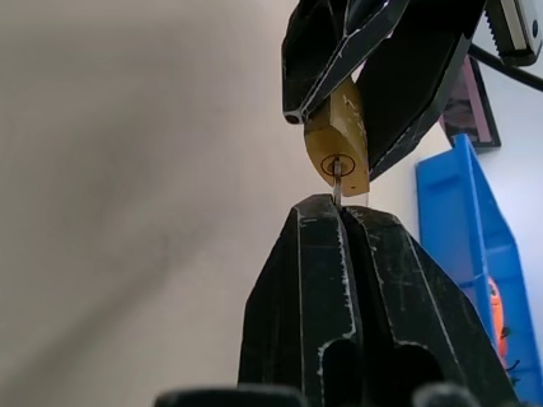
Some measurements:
The key at (338, 187) sits 116 mm from the camera.
The distance from the camera to point (356, 92) exceeds that to point (303, 275) by 56 mm.
Point (111, 352) appears at a camera distance of 163 mm.
